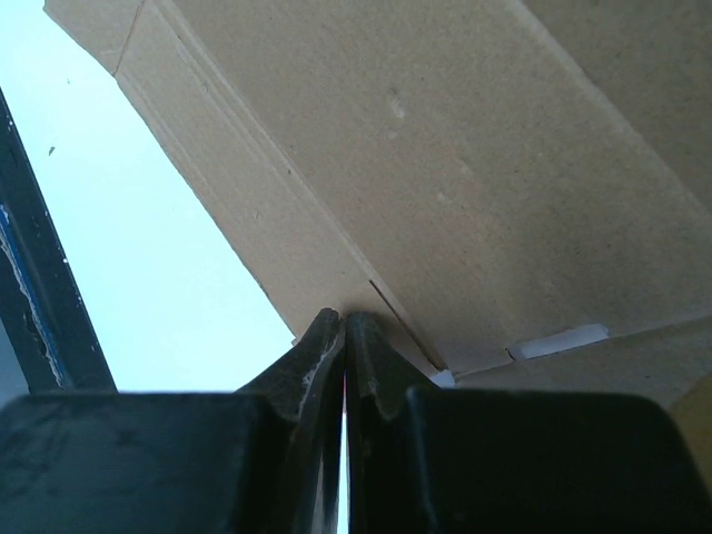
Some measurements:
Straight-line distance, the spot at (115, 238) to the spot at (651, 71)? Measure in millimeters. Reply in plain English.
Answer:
241 mm
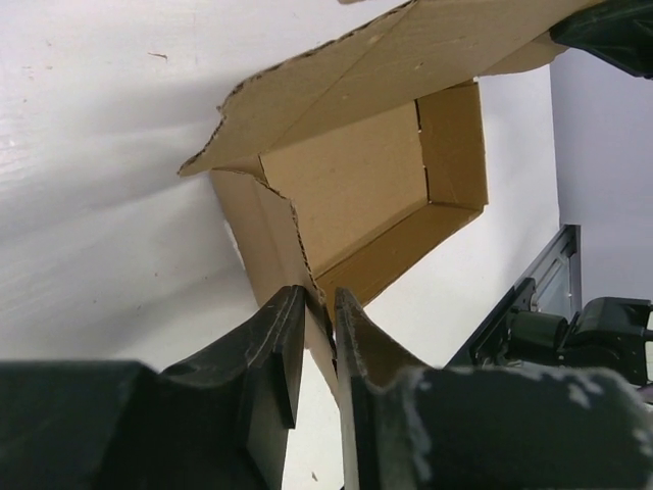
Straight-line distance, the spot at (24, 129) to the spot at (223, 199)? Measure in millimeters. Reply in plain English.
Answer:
84 mm
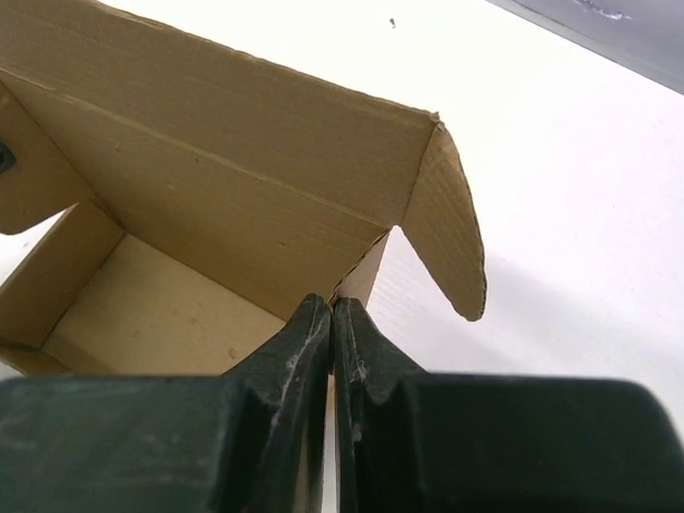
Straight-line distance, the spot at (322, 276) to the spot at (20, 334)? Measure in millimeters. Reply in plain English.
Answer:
189 mm
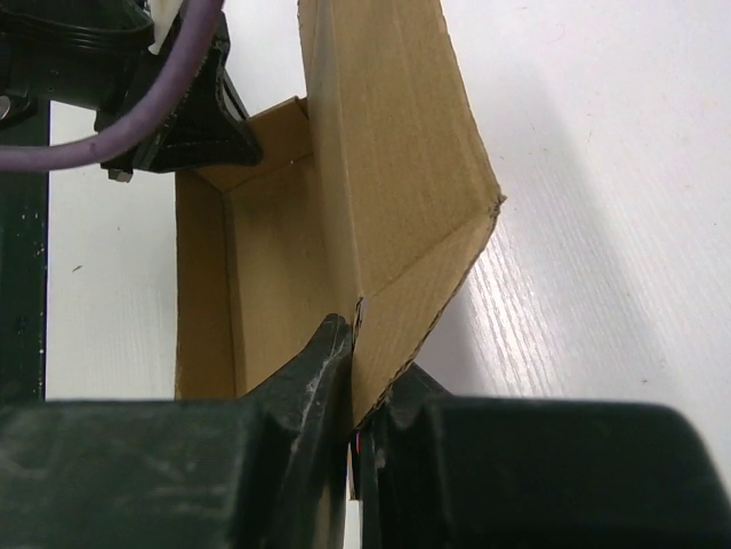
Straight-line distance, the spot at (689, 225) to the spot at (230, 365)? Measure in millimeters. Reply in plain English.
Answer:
275 mm
